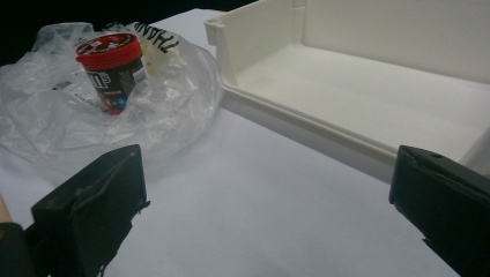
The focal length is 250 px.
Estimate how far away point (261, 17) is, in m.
0.332
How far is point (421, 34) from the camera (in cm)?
29.9
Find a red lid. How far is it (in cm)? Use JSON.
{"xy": [111, 50], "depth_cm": 25.3}
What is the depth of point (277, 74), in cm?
33.4
